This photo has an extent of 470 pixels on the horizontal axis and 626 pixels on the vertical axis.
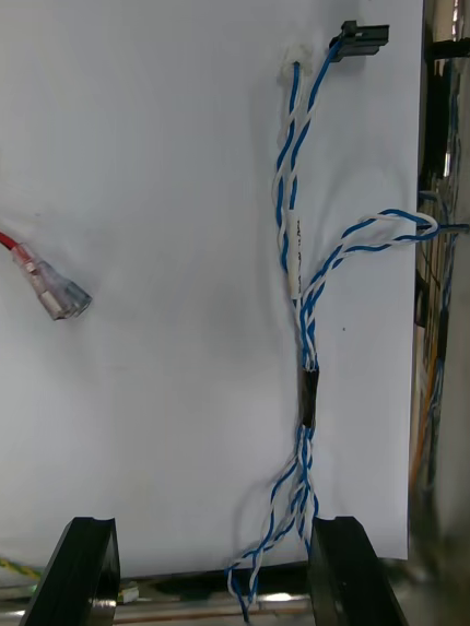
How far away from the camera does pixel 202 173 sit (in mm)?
109

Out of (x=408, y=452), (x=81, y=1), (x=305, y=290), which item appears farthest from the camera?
(x=408, y=452)

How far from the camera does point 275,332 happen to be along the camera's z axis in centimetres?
12.6

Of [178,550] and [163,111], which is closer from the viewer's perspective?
[163,111]

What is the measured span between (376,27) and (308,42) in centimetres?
1.5

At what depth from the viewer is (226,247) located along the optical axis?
116 mm

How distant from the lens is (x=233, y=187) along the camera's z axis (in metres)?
0.111

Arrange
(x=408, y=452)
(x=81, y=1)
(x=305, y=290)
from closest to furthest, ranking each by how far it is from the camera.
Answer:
(x=81, y=1) < (x=305, y=290) < (x=408, y=452)

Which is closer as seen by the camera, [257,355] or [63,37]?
[63,37]

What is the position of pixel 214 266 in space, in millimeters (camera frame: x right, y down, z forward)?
(-6, -13, 118)

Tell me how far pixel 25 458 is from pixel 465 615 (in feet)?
0.487

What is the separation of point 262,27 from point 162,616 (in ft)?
0.623

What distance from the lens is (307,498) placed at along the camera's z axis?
0.148 meters

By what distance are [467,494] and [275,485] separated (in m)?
0.057

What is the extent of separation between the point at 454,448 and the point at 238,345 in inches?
2.73

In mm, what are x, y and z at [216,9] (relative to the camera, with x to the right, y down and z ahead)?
(-4, -68, 97)

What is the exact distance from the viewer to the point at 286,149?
0.354 ft

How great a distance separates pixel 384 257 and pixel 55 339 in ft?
0.315

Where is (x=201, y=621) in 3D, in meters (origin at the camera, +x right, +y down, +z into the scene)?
(-0.012, 0.113, 0.154)

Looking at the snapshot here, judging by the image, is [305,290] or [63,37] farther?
[305,290]

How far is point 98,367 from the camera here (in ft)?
0.418

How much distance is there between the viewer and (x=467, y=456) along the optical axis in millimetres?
122

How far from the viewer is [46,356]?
126 mm
